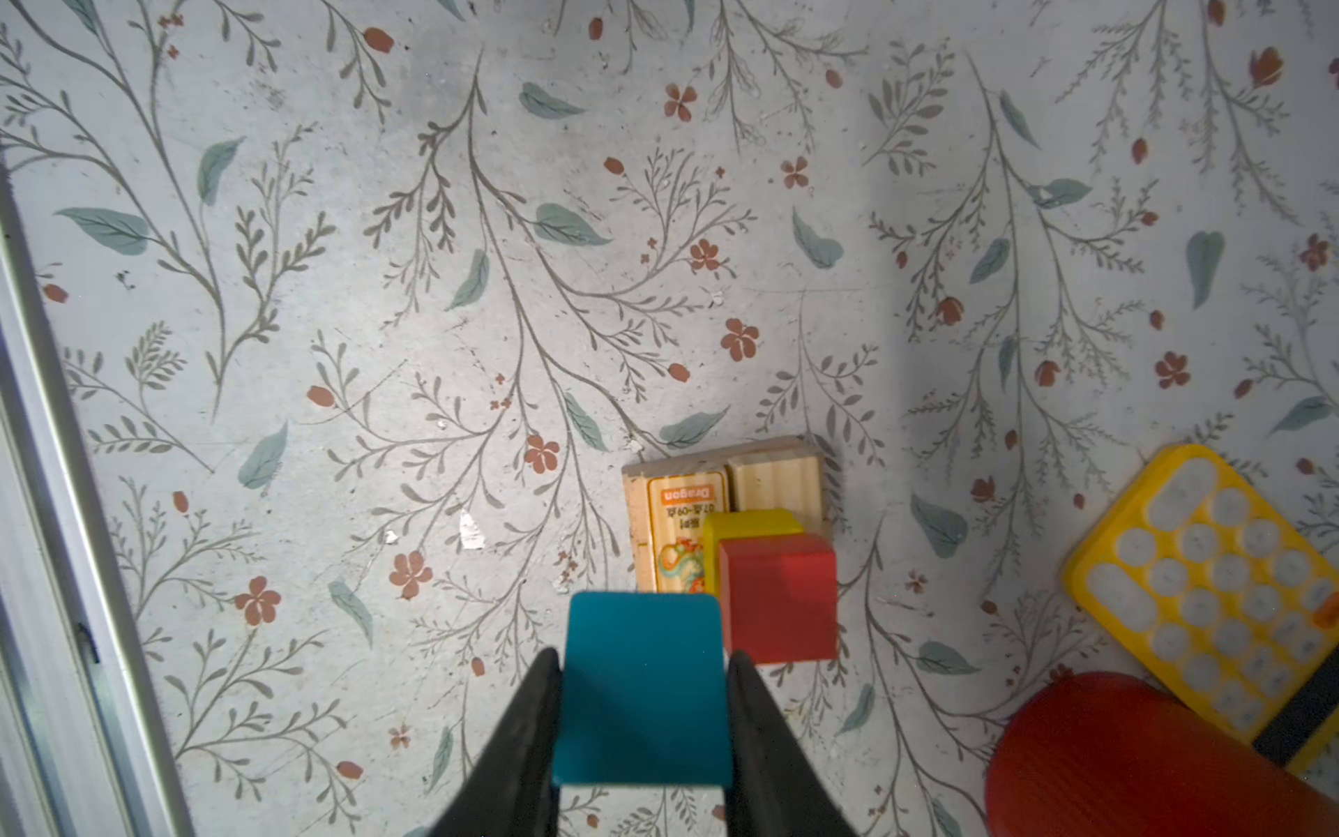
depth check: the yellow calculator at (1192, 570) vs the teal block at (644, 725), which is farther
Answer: The yellow calculator
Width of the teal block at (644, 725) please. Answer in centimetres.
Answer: Roughly 2.9 cm
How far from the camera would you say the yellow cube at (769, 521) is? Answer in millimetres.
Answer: Roughly 151 mm
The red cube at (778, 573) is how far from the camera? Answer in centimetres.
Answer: Roughly 13.0 cm
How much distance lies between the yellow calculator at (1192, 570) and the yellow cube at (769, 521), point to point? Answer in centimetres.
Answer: Roughly 21.4 cm
